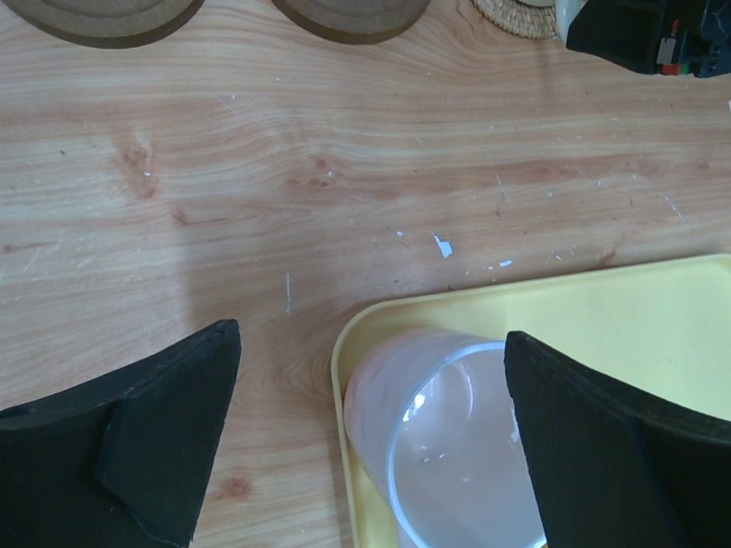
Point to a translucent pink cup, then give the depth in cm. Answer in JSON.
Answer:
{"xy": [441, 445], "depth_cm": 25.5}

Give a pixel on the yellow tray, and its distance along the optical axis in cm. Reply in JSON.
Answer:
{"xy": [645, 311], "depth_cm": 29.8}

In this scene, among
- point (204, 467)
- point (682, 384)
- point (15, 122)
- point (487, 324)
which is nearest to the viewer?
point (204, 467)

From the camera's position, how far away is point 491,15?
0.274 meters

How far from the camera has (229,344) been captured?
0.139 m

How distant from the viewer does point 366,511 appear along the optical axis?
247 mm

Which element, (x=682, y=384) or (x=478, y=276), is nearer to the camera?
(x=478, y=276)

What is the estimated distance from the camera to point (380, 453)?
16.7 centimetres

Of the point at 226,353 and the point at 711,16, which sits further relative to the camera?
the point at 711,16

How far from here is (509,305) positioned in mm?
272

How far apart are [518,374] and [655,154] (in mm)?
258

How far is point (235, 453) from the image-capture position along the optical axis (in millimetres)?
234

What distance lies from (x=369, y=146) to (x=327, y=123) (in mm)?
26

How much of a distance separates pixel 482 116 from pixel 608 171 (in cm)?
9.6

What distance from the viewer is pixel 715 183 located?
1.050 feet

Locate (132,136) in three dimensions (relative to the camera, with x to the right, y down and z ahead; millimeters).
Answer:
(-115, -68, 225)

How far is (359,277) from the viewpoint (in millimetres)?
253

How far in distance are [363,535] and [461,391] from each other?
96 mm

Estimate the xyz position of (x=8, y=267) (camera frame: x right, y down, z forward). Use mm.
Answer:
(-165, -3, 211)
